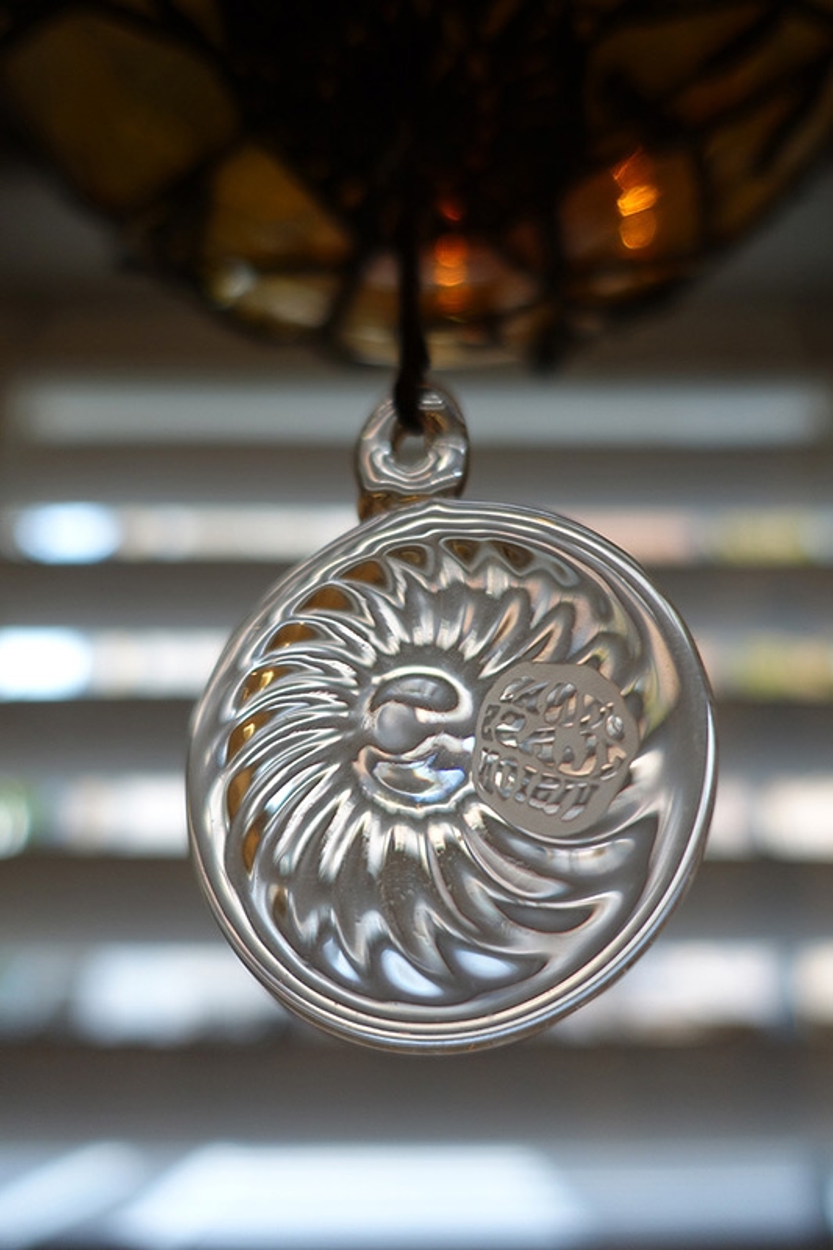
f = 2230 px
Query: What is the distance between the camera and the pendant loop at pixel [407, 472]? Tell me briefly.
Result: 10.4 inches or so.
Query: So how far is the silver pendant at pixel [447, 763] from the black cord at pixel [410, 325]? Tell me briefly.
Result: That's roughly 2.3 inches.
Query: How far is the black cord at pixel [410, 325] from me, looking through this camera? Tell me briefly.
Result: It's 10.6 inches away.
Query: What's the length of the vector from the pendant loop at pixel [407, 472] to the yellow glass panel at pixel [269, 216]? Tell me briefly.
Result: Straight line: 2.1 inches.
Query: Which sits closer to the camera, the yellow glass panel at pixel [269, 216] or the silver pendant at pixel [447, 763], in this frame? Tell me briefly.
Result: It's the silver pendant.
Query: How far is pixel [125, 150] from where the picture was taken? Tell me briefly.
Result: About 11.3 inches.
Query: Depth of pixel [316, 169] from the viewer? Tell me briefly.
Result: Around 11.2 inches.
